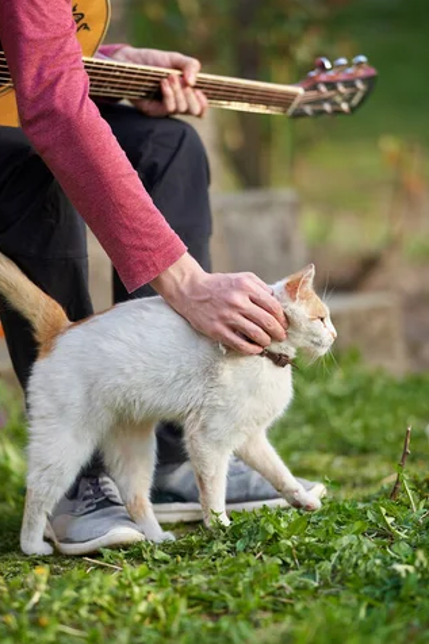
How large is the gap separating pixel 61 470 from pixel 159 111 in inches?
36.8

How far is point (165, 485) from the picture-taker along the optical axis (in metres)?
2.75

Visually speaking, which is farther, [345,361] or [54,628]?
[345,361]

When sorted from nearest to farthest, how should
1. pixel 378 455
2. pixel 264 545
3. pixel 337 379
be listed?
1. pixel 264 545
2. pixel 378 455
3. pixel 337 379

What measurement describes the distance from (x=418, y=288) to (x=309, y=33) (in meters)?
1.47

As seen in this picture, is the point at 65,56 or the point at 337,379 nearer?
the point at 65,56

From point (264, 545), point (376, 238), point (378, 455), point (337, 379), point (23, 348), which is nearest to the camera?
point (264, 545)

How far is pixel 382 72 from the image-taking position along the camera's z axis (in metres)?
12.4

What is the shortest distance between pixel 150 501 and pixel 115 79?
971mm

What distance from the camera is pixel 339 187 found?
8805mm

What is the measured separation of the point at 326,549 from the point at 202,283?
552 mm

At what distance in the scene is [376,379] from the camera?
14.3 feet

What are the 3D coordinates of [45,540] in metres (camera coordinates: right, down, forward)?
(-0.36, 0.47, 2.52)

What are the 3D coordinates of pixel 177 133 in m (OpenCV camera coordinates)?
(-0.09, -0.44, 2.75)

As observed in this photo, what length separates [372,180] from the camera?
8958 mm

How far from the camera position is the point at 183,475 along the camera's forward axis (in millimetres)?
2764

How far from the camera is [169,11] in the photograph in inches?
275

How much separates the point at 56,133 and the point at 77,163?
2.7 inches

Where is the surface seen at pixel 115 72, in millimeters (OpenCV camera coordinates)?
(-225, -567, 2683)

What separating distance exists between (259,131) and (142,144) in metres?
3.81

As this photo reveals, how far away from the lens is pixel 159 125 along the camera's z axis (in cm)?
274

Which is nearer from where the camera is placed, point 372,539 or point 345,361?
point 372,539

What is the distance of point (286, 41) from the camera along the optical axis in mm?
6161
